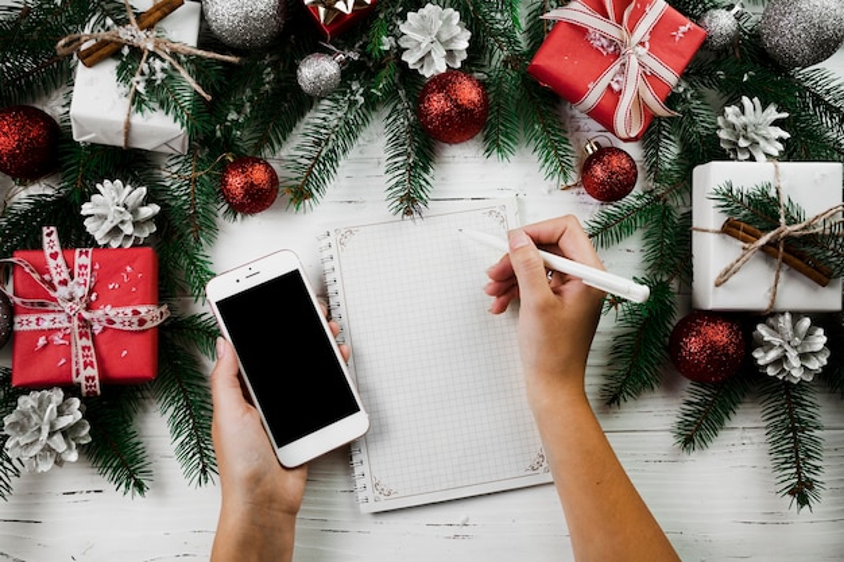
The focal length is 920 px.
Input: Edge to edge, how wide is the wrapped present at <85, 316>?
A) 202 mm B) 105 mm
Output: B
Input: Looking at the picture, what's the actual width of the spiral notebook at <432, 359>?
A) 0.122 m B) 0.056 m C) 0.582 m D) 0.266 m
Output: A
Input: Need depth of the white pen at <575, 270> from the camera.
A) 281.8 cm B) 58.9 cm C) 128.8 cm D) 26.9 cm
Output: B
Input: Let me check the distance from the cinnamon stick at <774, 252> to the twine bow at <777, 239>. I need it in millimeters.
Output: 10 mm.
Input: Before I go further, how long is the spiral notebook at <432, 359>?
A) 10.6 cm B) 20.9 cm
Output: B
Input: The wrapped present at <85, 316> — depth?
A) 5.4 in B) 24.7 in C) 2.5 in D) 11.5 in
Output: B
